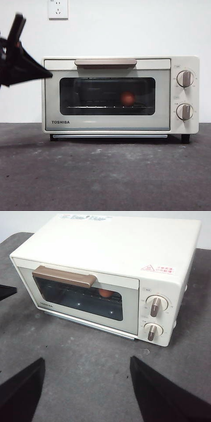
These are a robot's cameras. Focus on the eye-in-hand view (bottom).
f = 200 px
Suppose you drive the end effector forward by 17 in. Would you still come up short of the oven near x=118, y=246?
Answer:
No
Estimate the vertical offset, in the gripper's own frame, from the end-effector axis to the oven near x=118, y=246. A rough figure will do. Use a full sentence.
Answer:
Looking through the wrist camera, the vertical separation between the gripper's forward line and the oven near x=118, y=246 is 2 in up.
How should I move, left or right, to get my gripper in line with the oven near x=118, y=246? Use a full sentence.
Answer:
The oven near x=118, y=246 lies to the gripper's right.
